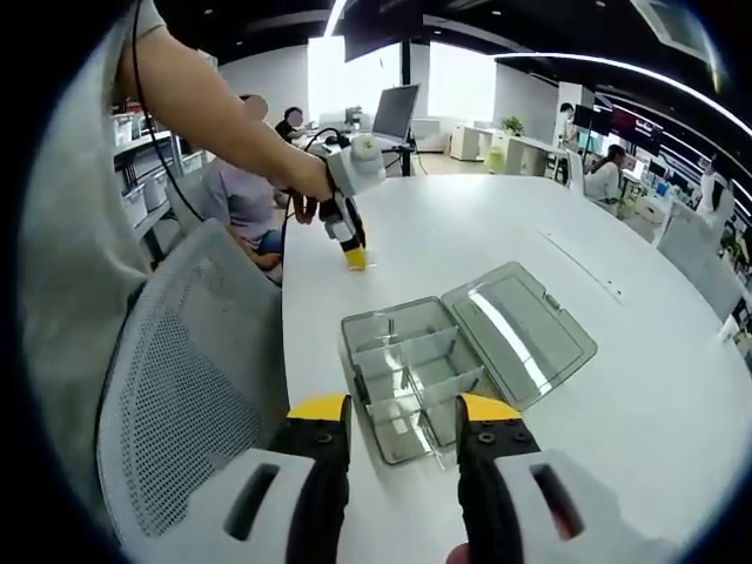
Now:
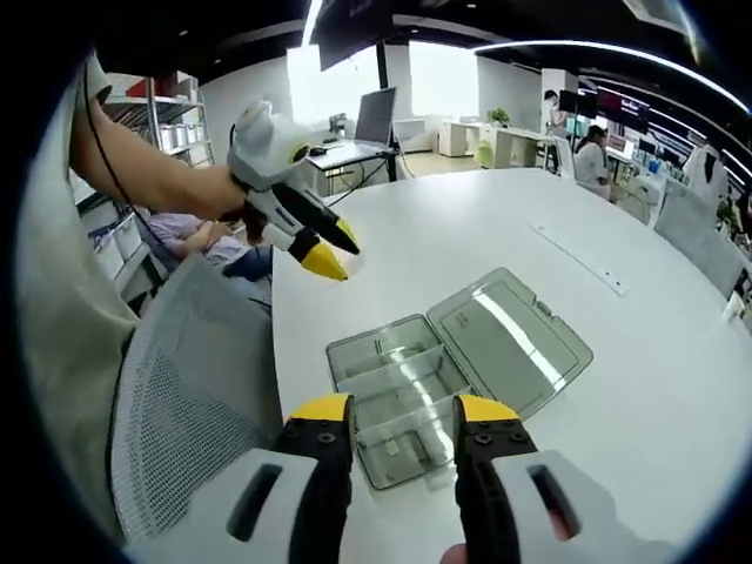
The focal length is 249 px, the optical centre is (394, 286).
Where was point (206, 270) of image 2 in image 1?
[224, 234]
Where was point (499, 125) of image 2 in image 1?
[512, 133]
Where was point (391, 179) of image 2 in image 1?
[405, 174]
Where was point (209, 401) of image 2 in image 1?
[215, 366]
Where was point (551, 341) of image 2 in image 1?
[558, 332]
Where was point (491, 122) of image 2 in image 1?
[505, 130]
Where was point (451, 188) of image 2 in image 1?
[464, 188]
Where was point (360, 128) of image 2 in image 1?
[378, 122]
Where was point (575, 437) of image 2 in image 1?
[574, 429]
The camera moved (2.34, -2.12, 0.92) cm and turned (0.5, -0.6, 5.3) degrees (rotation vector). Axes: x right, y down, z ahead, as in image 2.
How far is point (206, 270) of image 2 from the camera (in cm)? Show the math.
In image 1: (224, 234)
Lens distortion: too large to triangulate
Depth ≈ 26.5 cm
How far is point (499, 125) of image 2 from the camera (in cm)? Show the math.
In image 1: (512, 133)
Lens distortion: too large to triangulate
Depth ≈ 322.9 cm
